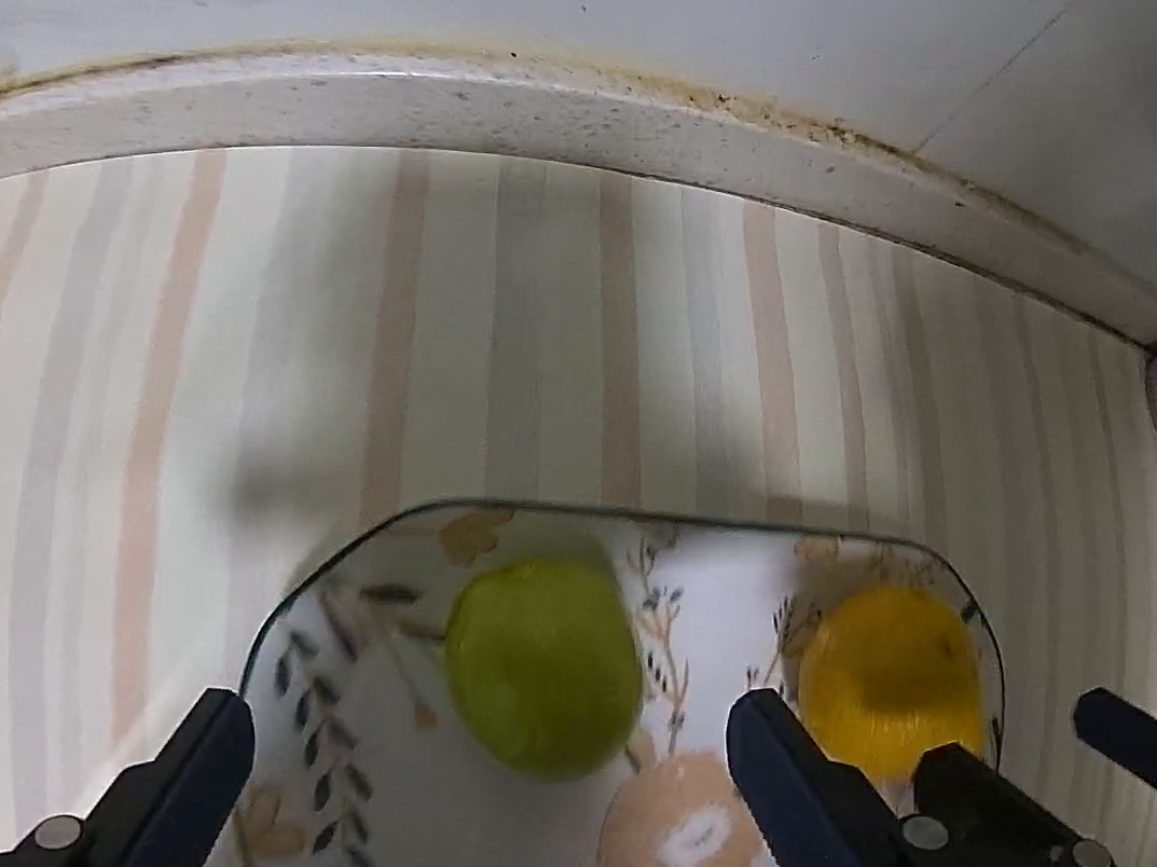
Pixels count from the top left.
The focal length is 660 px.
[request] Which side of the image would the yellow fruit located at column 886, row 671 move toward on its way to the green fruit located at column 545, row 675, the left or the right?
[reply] left
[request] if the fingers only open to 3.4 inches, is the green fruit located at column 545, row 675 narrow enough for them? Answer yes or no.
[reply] yes
